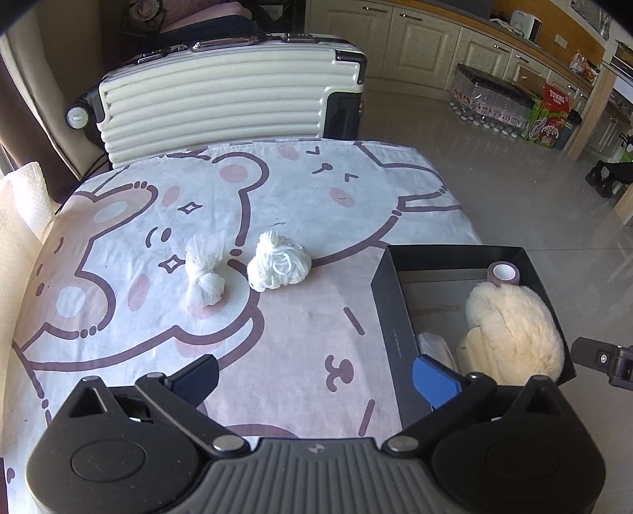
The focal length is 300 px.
Input: To move the fluffy cream mitten farther from the frame's centre, would a left or right pan of the camera help?
Output: Left.
Input: Suppose someone pokes the white roll at (433, 346) so it slides left in the picture; does it go away from the centre or toward the centre of the frame?
Output: Toward the centre.
Input: In a 1x2 grid whose cells are indexed by decreasing x, which cell contains the fluffy cream mitten, column 0 or column 1?
Output: Column 0.
Input: Starting at the white yarn ball and applying the offset to the white roll at (433, 346) twice, on which side of the white roll at (433, 346) do you land, left or right?
Output: Right.
